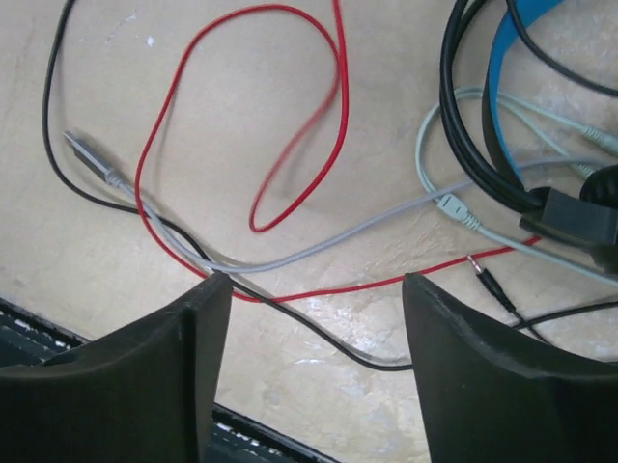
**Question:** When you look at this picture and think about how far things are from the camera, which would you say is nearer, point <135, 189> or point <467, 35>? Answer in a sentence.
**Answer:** Point <467, 35> sits closer.

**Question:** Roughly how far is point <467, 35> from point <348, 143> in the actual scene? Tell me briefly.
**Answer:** Somewhere around 10.1 cm.

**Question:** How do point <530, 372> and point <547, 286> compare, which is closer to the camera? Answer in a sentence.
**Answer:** The nearer one is point <530, 372>.

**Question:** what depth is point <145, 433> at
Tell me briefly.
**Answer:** About 7.7 cm.

